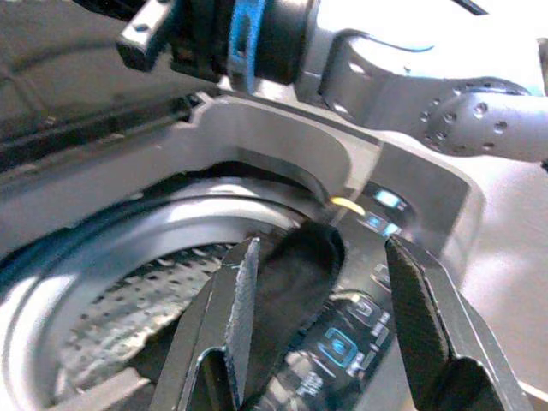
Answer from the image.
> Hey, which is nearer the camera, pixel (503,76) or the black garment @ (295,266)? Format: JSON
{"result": "pixel (503,76)"}
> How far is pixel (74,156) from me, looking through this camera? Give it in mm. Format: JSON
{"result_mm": 378}
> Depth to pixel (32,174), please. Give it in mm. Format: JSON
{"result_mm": 352}
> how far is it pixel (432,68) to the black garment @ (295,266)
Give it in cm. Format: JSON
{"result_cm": 14.9}
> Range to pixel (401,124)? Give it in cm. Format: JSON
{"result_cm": 17.0}
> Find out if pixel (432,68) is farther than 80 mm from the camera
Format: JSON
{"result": true}
